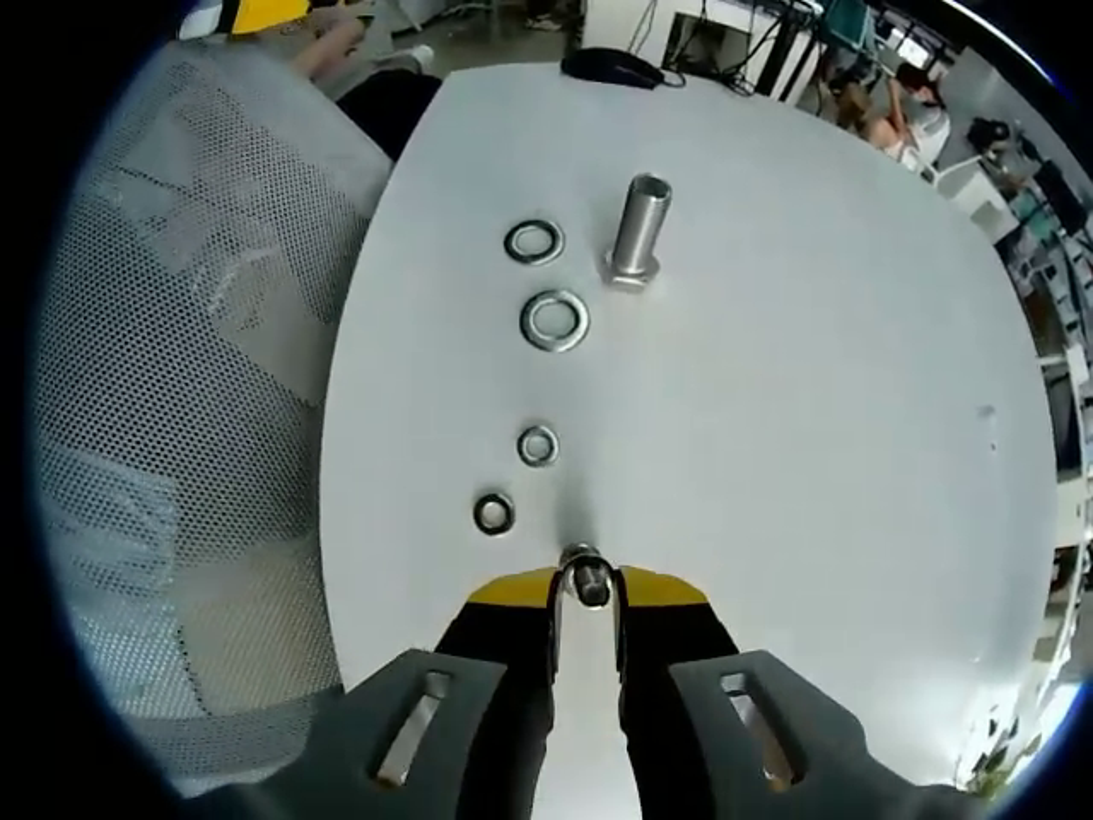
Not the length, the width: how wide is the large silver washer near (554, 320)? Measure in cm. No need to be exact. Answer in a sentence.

The large silver washer near (554, 320) is approximately 4 cm in width.

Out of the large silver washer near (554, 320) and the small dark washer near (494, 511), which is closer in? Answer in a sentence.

Between the large silver washer near (554, 320) and the small dark washer near (494, 511), the lens is nearest to the small dark washer.

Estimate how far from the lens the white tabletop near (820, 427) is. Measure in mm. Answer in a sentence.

The distance between the lens and the white tabletop near (820, 427) is 177 mm.

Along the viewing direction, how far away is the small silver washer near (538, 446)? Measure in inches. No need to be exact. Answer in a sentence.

The camera is separated from the small silver washer near (538, 446) by 7 in.

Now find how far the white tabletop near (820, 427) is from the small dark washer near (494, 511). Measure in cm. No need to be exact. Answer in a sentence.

Between the small dark washer near (494, 511) and the white tabletop near (820, 427), the distance is 19 cm.

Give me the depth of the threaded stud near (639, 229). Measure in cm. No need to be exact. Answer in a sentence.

The camera sees the threaded stud near (639, 229) at a depth of 15 cm.

